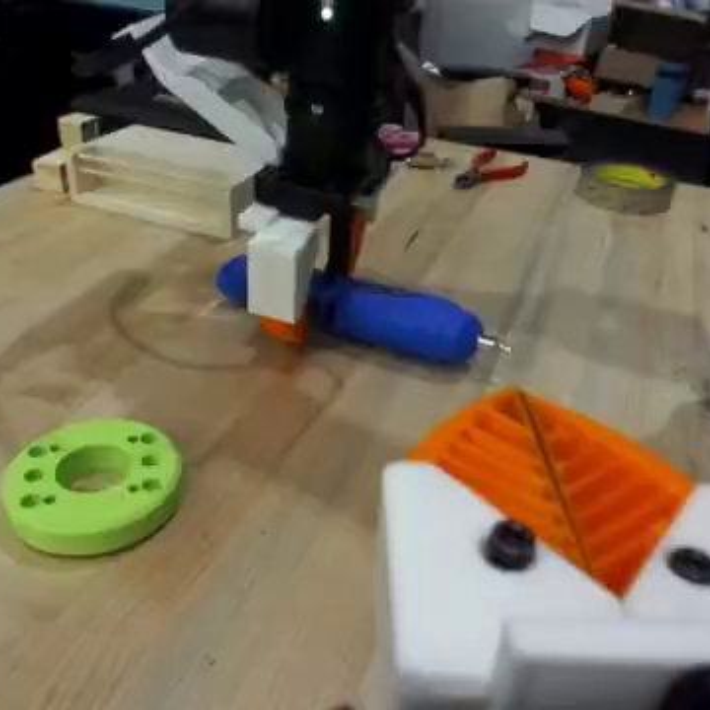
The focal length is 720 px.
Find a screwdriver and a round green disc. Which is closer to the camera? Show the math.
Screwdriver: pixel (405, 322), depth ≈ 49.6 cm
Round green disc: pixel (89, 486), depth ≈ 38.6 cm
Compare the depths: 38.6 < 49.6
Answer: round green disc
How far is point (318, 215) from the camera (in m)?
0.456
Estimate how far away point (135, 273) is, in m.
0.602
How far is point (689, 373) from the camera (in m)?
0.528
